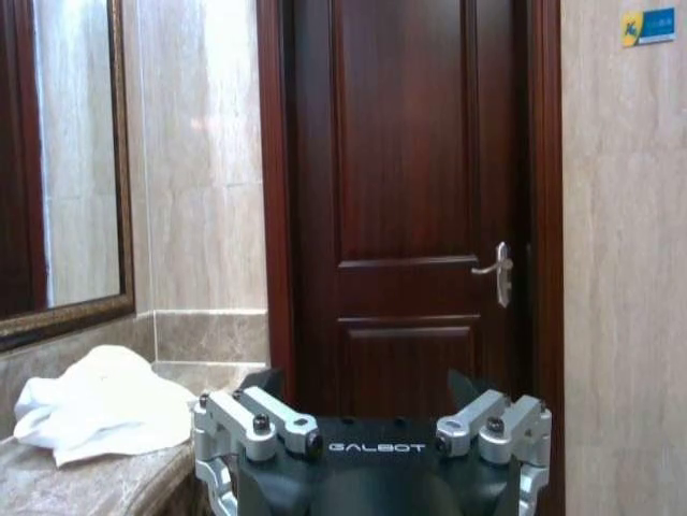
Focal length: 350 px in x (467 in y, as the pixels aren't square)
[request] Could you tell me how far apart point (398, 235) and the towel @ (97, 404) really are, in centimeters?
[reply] 83.0 centimeters
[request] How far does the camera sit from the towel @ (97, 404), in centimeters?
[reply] 66.2 centimeters
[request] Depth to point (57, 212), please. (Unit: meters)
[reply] 1.140 meters
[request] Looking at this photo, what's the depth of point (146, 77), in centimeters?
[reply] 110.9 centimeters
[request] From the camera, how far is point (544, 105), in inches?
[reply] 36.9 inches
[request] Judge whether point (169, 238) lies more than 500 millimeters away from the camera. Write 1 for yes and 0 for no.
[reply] 1
